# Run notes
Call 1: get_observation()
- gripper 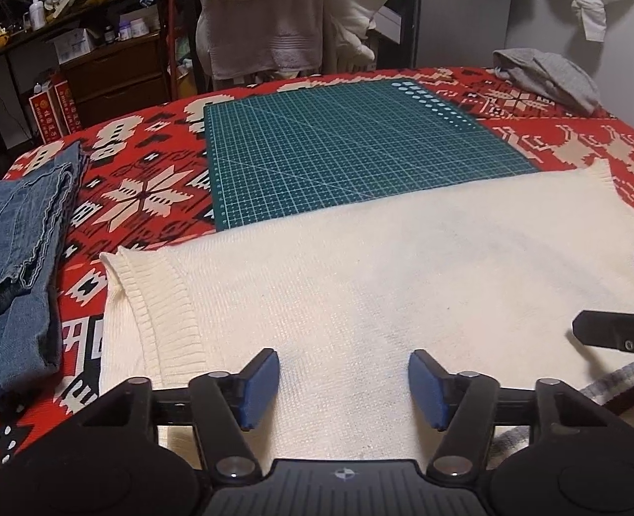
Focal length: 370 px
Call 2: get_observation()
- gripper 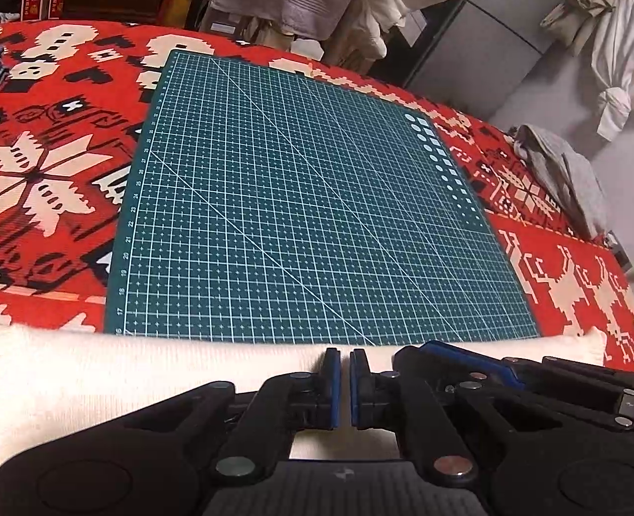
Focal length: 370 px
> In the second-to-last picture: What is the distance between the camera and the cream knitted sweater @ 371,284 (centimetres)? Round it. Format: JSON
{"value_cm": 20}
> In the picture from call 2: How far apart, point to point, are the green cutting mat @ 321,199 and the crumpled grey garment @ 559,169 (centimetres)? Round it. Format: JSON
{"value_cm": 39}
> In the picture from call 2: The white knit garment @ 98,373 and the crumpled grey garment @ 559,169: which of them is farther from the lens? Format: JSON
{"value": "crumpled grey garment"}
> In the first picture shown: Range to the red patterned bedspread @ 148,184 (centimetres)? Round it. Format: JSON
{"value_cm": 32}
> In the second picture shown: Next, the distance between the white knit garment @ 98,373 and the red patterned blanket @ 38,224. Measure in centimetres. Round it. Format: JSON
{"value_cm": 10}
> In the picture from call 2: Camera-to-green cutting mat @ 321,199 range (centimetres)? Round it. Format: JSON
{"value_cm": 25}
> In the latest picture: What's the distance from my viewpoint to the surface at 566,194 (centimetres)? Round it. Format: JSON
{"value_cm": 43}
